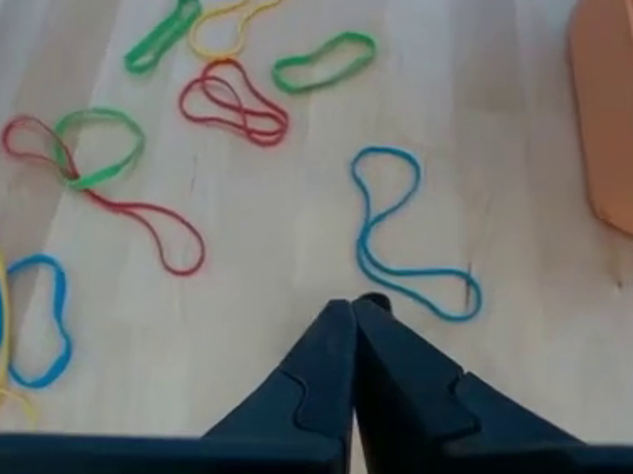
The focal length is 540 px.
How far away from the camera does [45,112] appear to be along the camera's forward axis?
1.073ft

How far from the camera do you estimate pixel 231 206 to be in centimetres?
31.4

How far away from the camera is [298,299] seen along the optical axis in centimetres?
29.5

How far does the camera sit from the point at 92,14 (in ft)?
1.19

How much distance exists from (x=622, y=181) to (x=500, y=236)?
0.07 meters

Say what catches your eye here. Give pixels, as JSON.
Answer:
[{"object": "twisted blue band", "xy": [368, 241]}]

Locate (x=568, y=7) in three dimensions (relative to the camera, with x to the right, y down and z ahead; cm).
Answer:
(18.4, -16.9, 40.4)

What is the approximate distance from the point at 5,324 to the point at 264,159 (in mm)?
170

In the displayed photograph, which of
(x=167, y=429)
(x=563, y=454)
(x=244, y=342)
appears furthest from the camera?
(x=244, y=342)

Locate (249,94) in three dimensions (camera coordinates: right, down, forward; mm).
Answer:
(-44, -92, 346)

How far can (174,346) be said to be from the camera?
10.94 inches

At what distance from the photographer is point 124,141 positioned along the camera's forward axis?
324 millimetres

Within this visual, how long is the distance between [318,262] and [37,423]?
0.539ft

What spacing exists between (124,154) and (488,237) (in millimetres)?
222

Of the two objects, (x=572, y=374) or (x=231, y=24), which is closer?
(x=572, y=374)

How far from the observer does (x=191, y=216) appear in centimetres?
30.8

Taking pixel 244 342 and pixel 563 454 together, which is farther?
pixel 244 342

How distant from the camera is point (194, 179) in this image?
31.8 centimetres
